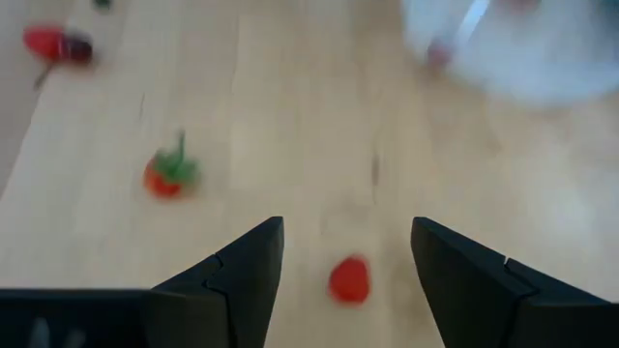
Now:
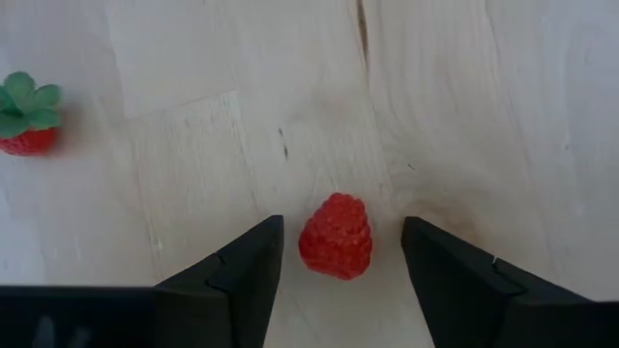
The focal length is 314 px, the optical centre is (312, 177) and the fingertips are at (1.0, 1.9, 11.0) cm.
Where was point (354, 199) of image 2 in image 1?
[363, 262]
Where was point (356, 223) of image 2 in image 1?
[363, 272]
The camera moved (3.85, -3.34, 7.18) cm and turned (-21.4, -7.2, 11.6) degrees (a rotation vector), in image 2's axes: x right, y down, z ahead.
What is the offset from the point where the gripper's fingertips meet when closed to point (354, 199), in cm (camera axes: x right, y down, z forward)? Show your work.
In image 1: (363, 262)
Lens distortion: small
With the camera's turn undone = (363, 262) rotated by (21.4, 7.2, -11.6) degrees = (407, 128)
Disparity in y = 128 − 199 = -71 px
Pixels from centre = 128 − 177 = -49 px
Depth = (focal length × move down − pixels from centre × move ahead) ÷ disparity = (314 × (-3.34) − (-49) × 7.18) ÷ (-71) = (-1048.76 − (-351.82)) ÷ (-71) = -696.94 ÷ (-71) = 9.8 cm
Right of the camera = (x − centre x) × depth ÷ focal length = (354 − 312) × 9.8 ÷ 314 = 1.3 cm
Down from the camera = (y − centre y) × depth ÷ focal length = (199 − 177) × 9.8 ÷ 314 = 0.7 cm
From the fingertips = (right, down, depth) − fingertips = (1.3, 0.7, 9.8) − (1.0, 1.9, 11.0) = (0.3, -1.2, -1.2) cm
If I closed now, would that point be between the fingertips? maybe
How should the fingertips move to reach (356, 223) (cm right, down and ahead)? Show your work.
In image 1: (363, 272)
Lens distortion: small
With the camera's turn undone = (363, 272) rotated by (21.4, 7.2, -11.6) degrees = (409, 137)
Disparity in y = 137 − 223 = -86 px
Pixels from centre = 137 − 177 = -40 px
Depth = (focal length × move down − pixels from centre × move ahead) ÷ disparity = (314 × (-3.34) − (-40) × 7.18) ÷ (-86) = (-1048.76 − (-287.2)) ÷ (-86) = -761.56 ÷ (-86) = 8.9 cm
Right of the camera = (x − centre x) × depth ÷ focal length = (356 − 312) × 8.9 ÷ 314 = 1.2 cm
Down from the camera = (y − centre y) × depth ÷ focal length = (223 − 177) × 8.9 ÷ 314 = 1.3 cm
From the fingertips = (right, down, depth) − fingertips = (1.2, 1.3, 8.9) − (1.0, 1.9, 11.0) = (0.2, -0.6, -2.1) cm
If I closed now, would that point be between the fingertips? maybe
